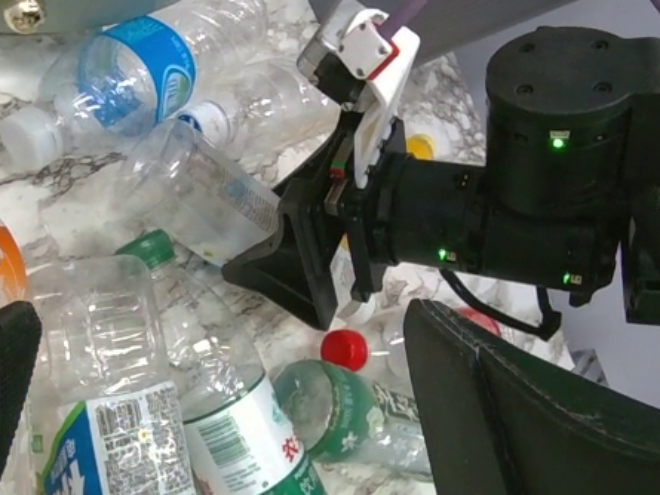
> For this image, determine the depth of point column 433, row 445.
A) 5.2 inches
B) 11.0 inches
A)
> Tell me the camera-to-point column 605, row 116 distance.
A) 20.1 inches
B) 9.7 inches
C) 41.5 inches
B)
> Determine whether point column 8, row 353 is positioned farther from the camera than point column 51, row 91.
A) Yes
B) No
B)
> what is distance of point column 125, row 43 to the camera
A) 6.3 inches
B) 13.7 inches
B)
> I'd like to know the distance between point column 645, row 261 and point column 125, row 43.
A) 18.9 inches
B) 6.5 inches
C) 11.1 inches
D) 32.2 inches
C)
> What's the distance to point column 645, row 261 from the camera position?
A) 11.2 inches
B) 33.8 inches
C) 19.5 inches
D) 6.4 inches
A)
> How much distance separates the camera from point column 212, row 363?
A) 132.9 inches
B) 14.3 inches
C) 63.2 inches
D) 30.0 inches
B)
